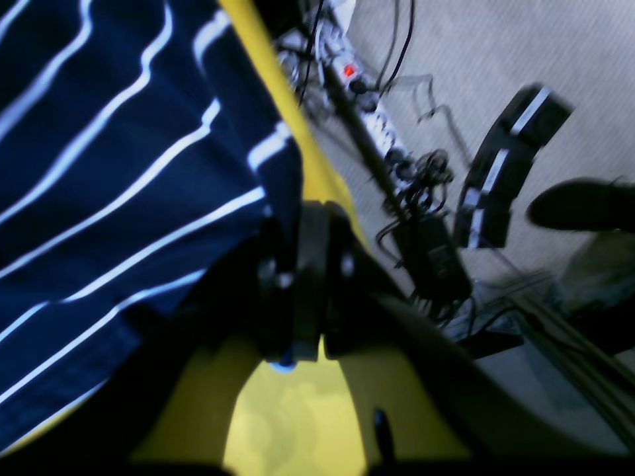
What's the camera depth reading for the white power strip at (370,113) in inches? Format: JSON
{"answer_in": 29.9}
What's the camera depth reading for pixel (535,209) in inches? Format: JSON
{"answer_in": 35.9}
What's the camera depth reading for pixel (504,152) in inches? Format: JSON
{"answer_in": 33.0}
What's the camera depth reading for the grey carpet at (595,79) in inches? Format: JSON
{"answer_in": 32.9}
